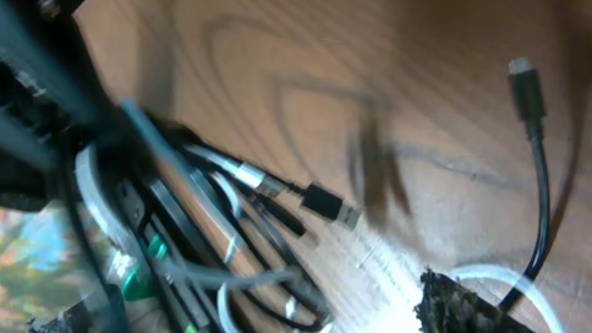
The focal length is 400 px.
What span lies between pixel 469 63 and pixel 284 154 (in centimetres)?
14.0

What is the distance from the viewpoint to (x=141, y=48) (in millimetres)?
458

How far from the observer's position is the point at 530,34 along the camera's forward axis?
8.29 inches

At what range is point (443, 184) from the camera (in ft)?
0.761

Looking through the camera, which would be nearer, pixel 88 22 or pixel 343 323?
pixel 343 323

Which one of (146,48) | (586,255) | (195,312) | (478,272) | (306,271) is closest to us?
(586,255)

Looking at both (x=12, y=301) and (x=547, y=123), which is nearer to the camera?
(x=547, y=123)

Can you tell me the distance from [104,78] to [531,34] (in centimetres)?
48.7

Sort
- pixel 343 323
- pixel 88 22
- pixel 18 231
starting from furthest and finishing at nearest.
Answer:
pixel 18 231, pixel 88 22, pixel 343 323

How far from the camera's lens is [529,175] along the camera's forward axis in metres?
0.206

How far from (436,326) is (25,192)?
1.270 ft

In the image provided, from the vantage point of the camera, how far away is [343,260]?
26.9 centimetres

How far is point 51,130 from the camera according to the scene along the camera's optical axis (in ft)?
0.324

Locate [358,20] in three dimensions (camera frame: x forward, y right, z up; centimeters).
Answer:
(27.5, 4.2, 9.9)

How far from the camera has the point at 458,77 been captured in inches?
9.10

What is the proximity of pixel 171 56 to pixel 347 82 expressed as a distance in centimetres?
22.7

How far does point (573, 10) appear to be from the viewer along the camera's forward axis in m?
0.201

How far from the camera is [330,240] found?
276 millimetres

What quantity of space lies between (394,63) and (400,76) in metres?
0.010

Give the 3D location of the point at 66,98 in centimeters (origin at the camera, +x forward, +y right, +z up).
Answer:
(9.6, -5.8, 1.7)

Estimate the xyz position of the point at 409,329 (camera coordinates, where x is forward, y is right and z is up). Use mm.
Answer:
(237, 66, -97)

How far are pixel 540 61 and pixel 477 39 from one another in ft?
0.111

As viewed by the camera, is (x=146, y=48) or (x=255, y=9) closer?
(x=255, y=9)
